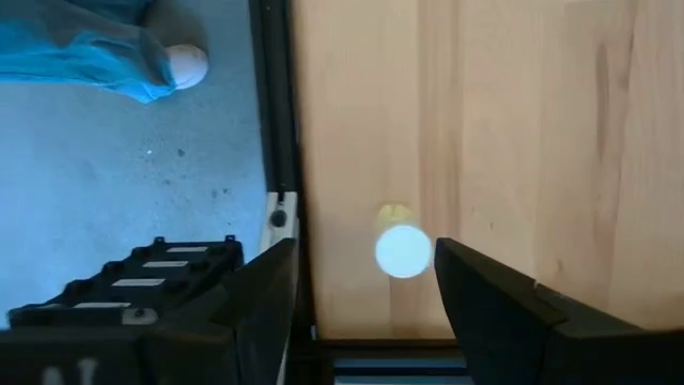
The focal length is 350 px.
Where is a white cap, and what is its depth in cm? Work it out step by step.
Pixel: (404, 245)
Endpoints: (403, 225), (403, 277)
Span in pixels = 277 - 225 = 52 px
Physical span ≈ 2.5 cm
Distance from the camera = focal length × physical span / span in pixels = 350 × 2.5 / 52 = 16.8 cm
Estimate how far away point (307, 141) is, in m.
0.22
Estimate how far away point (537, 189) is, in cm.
21.1
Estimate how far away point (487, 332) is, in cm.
8.0
